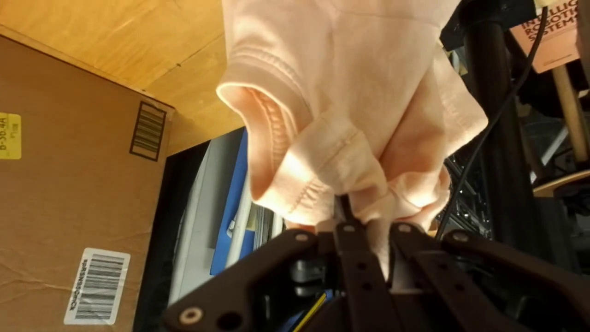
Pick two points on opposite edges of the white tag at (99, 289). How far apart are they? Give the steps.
Physical span: about 5.1 cm
Edges: (74, 283), (121, 294)
Span in the image = sqrt((121 - 74)^2 + (294 - 283)^2) = 48 px
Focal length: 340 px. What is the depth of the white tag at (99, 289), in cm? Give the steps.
Depth = focal length * physical span / span in the image = 340 * 5.1 / 48 = 36.1 cm
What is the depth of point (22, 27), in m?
0.354
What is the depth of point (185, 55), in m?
0.383
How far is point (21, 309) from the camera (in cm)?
32.4
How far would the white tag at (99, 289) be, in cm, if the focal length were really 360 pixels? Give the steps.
Depth = focal length * physical span / span in the image = 360 * 5.1 / 48 = 38.2 cm
